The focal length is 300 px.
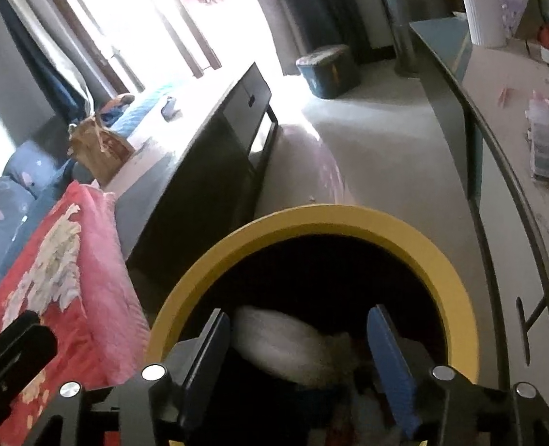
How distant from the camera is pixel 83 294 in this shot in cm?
27.3

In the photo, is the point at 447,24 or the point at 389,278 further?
the point at 447,24

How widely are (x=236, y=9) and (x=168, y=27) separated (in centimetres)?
73.8

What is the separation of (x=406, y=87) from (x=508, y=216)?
1.268 metres

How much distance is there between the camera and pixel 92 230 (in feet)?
1.477

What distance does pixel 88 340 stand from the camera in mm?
214

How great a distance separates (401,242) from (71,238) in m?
0.440

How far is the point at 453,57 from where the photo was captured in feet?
1.746

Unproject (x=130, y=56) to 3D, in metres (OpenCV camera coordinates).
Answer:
(-1.325, -1.528, 2.197)

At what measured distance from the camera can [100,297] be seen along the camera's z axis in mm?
293

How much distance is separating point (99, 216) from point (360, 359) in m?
0.569

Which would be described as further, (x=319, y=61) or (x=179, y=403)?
(x=319, y=61)

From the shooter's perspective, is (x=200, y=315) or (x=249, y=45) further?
(x=249, y=45)

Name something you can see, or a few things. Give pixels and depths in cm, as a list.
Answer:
- yellow-rimmed bin (455, 285): 16.5 cm

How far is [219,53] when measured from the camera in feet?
7.241

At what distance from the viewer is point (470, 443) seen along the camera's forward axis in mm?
40

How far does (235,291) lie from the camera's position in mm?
297

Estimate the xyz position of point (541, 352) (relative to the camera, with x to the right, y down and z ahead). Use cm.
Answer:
(30.5, 14.3, 21.5)
